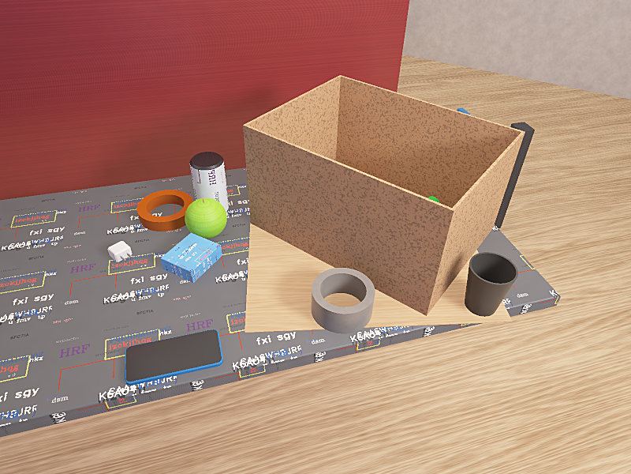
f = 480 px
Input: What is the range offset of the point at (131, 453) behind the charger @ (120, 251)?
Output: 23.2 inches
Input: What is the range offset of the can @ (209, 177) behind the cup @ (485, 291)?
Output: 6.7 inches
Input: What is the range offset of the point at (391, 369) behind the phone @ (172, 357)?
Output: 39.5 inches
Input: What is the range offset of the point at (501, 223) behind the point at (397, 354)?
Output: 22.2 inches
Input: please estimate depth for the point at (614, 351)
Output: 71.4 inches
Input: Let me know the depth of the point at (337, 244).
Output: 33.6 inches
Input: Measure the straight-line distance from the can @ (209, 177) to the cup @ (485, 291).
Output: 21.5 inches
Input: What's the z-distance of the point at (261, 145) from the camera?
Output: 33.3 inches
